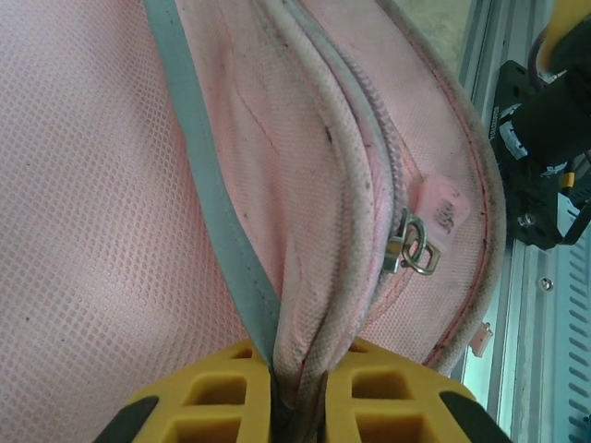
> Find the depth of the point at x=575, y=173. Give it in mm. Return JSON.
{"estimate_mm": 347}
> From where this photo was taken, how far away is the point at x=103, y=197 in mm? Return JSON.
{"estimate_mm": 102}
> So how far away from us is the point at x=464, y=41 in this picture in mm? Return JSON.
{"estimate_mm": 371}
> I need to know which is nearer the camera, the point at x=269, y=223 or the point at x=528, y=67. Return JSON.
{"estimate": "point at x=269, y=223"}
> Roughly how far is the point at x=269, y=223 from the point at x=103, y=197 in the actual scene in mm? Return JSON.
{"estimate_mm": 48}
> Where along the depth axis is the point at x=54, y=47, counting from the camera in mm? Return JSON.
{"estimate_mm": 111}
> Would you say the point at x=24, y=78 sits under 200 millimetres away from the camera? Return JSON.
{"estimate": true}
